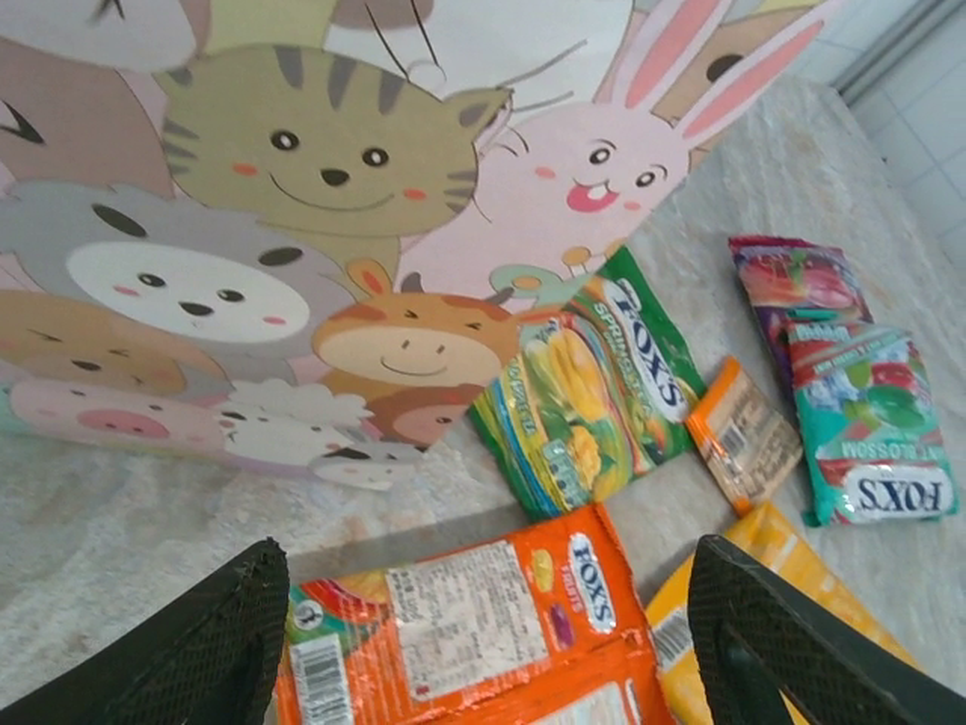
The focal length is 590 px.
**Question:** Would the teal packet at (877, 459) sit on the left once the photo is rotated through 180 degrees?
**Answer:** Yes

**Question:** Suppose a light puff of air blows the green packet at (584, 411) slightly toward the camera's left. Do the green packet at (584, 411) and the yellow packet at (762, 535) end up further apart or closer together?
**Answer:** Further apart

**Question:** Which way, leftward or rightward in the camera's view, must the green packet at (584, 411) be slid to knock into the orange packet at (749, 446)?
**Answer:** Rightward

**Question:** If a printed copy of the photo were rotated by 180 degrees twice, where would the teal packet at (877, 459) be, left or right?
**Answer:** Right

